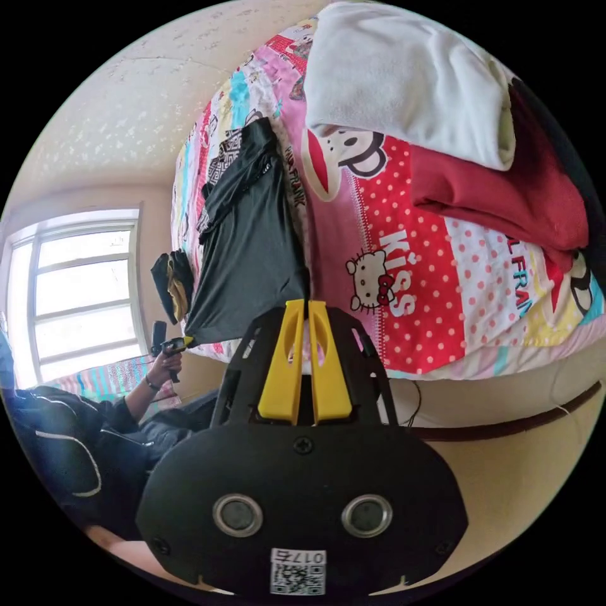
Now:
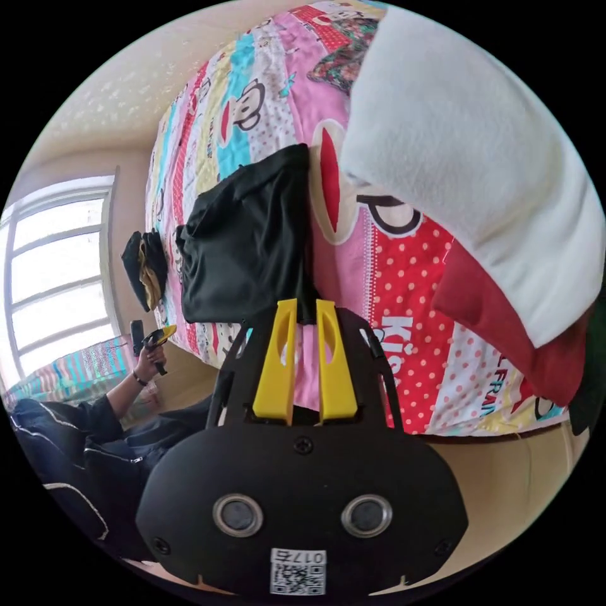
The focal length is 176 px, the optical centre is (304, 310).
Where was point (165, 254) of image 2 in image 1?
[191, 266]
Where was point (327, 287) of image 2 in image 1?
[329, 235]
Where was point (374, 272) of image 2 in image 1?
[362, 207]
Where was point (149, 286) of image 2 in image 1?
[176, 297]
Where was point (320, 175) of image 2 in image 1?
[311, 160]
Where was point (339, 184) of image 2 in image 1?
[325, 160]
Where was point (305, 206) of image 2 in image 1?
[303, 184]
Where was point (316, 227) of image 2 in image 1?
[314, 195]
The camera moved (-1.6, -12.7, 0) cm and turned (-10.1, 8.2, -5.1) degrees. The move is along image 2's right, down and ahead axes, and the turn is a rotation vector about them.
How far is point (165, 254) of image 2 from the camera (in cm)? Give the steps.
Match in image 1: (191, 266)
Lens distortion: too large to triangulate
Depth by eye ≈ 59.9 cm
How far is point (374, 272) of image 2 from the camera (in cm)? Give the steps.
Match in image 1: (362, 207)
Lens distortion: too large to triangulate
Depth by eye ≈ 19.5 cm
